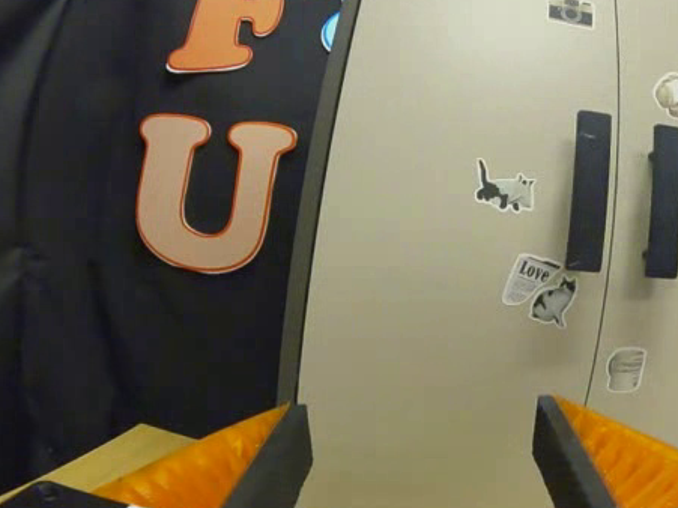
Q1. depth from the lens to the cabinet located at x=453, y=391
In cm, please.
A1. Maybe 39.3 cm.

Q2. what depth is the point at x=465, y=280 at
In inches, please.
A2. It's roughly 15.2 in from the lens.

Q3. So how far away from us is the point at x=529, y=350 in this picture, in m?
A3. Estimated at 0.378 m.

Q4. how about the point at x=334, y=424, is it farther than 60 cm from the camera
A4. nope

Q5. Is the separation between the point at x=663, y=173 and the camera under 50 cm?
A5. yep

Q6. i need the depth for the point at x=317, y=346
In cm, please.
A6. 41.4 cm from the camera.

